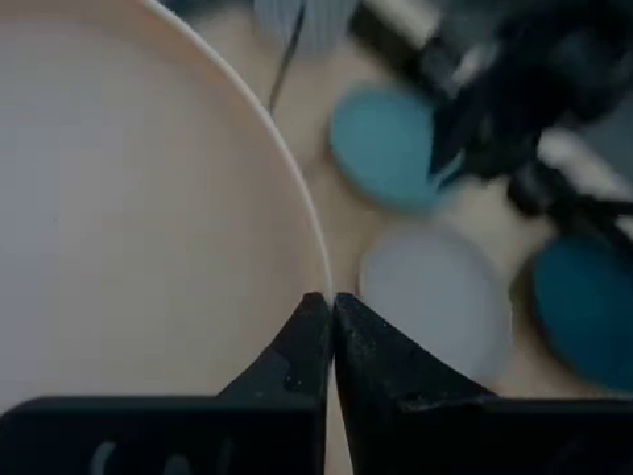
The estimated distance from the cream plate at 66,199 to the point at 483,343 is 0.474 m.
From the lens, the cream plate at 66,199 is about 0.134 m away.
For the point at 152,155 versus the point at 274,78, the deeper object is the point at 274,78.
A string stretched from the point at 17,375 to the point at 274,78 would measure 0.495 m.
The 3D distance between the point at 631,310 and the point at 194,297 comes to 0.649 m.
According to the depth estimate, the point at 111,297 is 0.137 m from the camera.
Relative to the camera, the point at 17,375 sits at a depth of 0.134 m.
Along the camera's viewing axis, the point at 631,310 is 0.588 m out.
